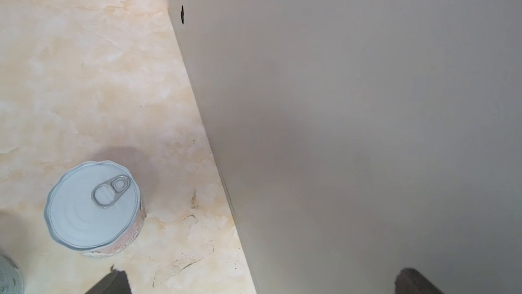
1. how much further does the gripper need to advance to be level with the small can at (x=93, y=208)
0.130 metres
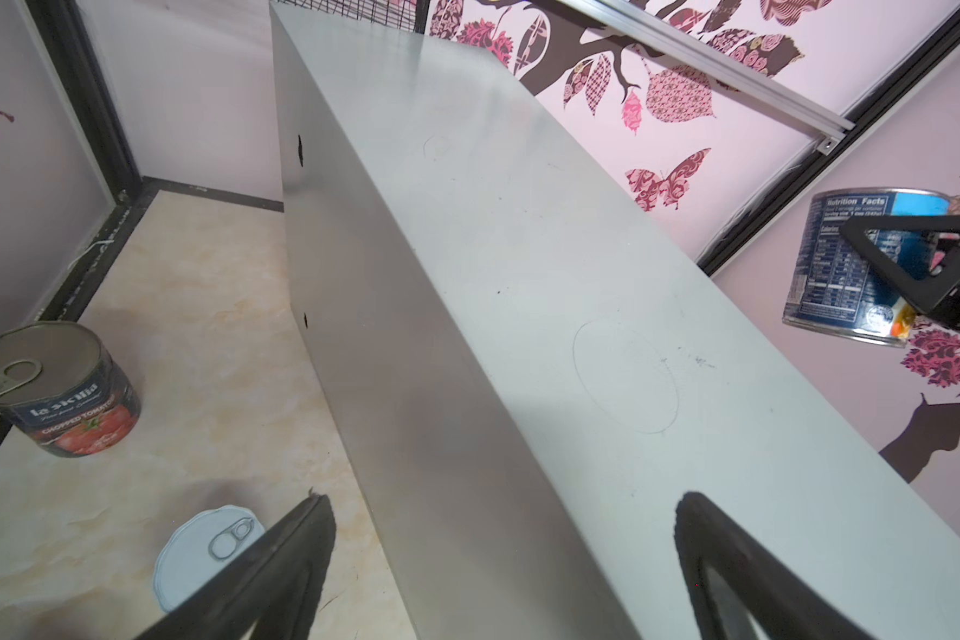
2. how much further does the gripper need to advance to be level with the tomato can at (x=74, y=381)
0.183 metres
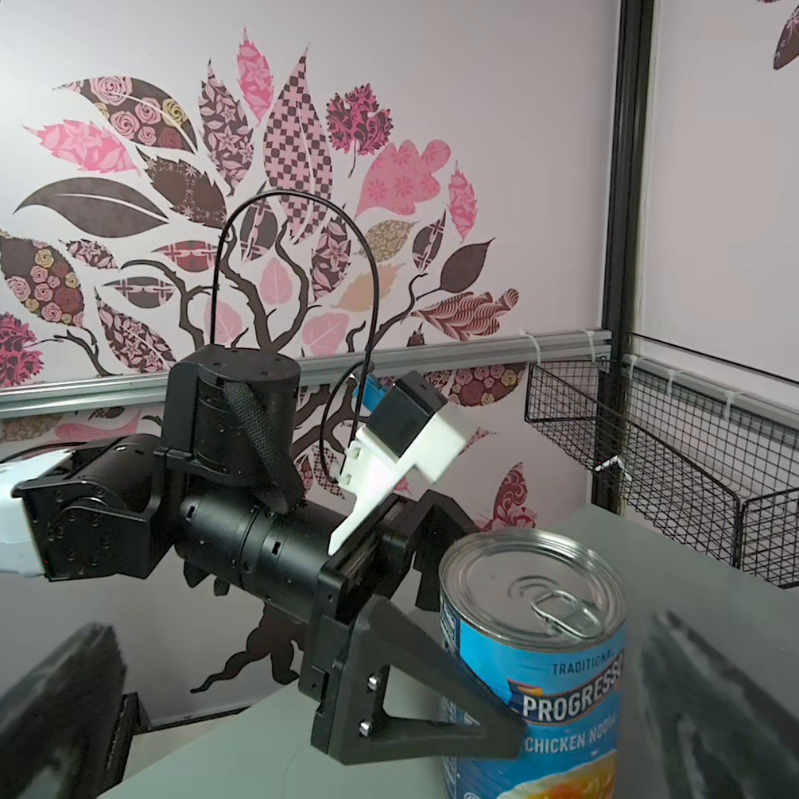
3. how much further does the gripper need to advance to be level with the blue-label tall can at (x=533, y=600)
0.101 metres
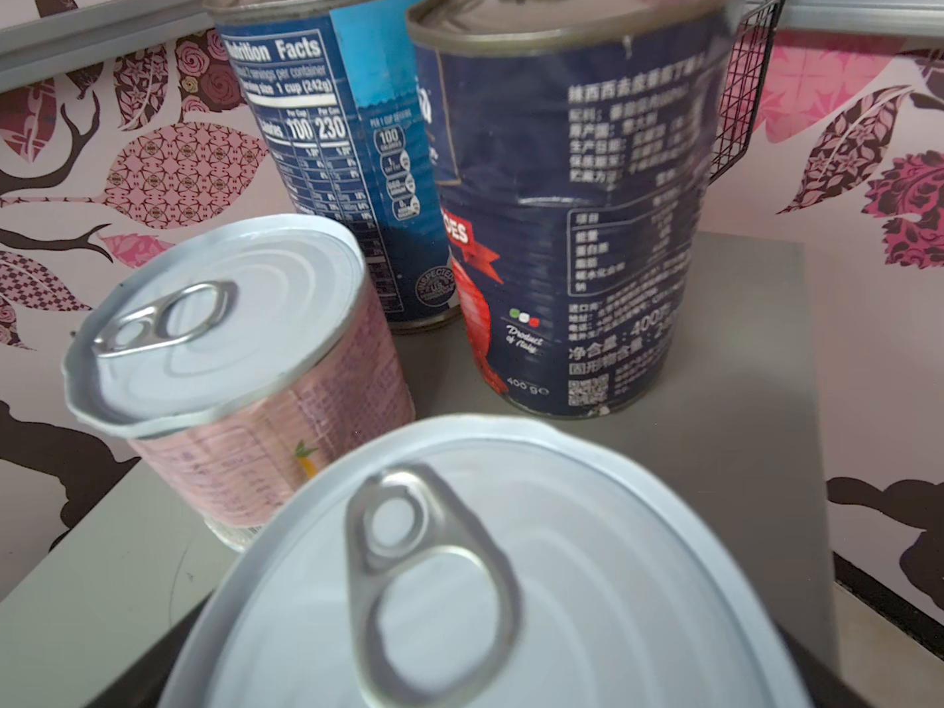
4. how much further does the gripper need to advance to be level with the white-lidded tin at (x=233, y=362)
0.025 metres
